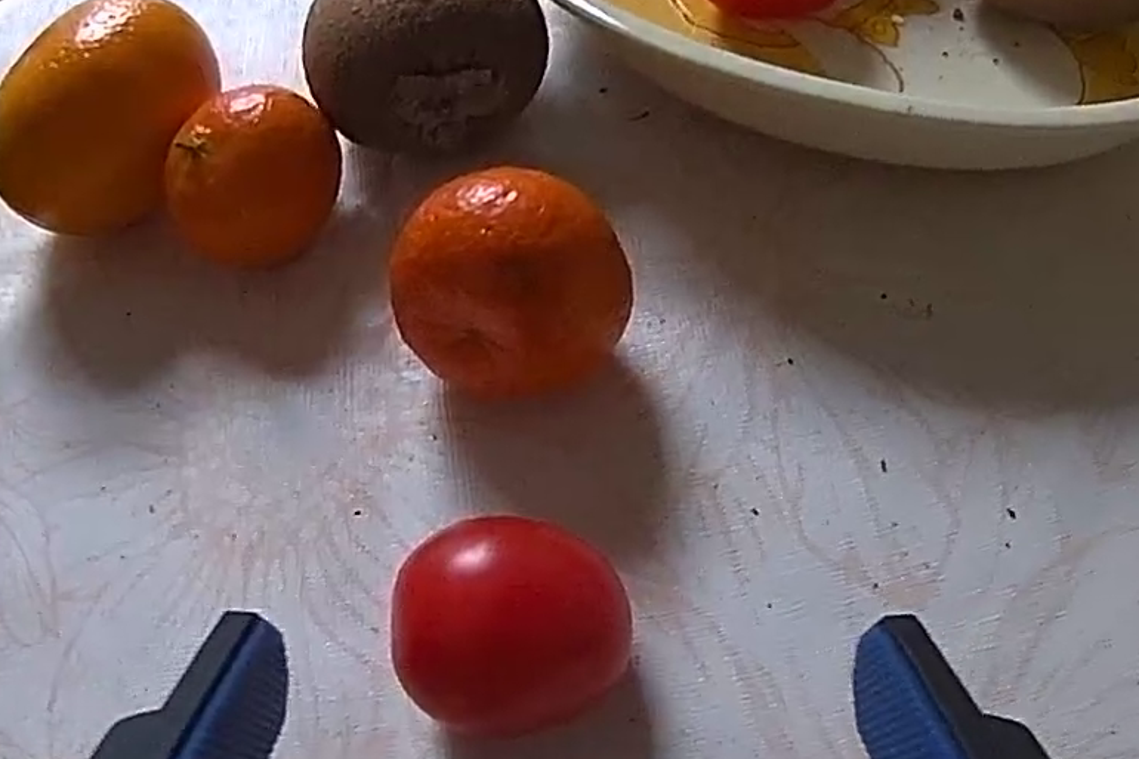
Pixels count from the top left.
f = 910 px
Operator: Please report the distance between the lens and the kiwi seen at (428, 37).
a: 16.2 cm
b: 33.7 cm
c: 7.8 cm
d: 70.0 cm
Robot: a
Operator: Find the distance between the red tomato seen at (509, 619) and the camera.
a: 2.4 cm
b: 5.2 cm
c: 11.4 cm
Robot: c
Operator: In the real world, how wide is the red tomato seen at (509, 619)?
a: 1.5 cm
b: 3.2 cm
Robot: b
